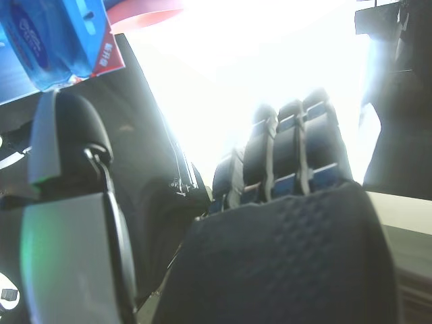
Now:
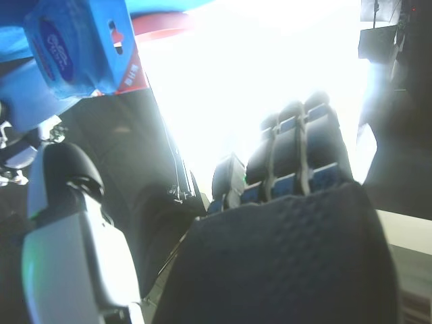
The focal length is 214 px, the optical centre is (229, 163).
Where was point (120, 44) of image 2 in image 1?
[91, 22]
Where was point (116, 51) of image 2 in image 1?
[88, 30]
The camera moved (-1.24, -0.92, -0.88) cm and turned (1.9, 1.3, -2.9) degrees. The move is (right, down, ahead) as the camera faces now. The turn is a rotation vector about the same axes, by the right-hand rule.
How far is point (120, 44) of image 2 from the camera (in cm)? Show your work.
Same point in image 1: (91, 22)
Lens distortion: too large to triangulate
Estimated depth ≈ 13.9 cm
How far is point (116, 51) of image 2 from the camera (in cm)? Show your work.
Same point in image 1: (88, 30)
Lens distortion: too large to triangulate
Estimated depth ≈ 13.9 cm
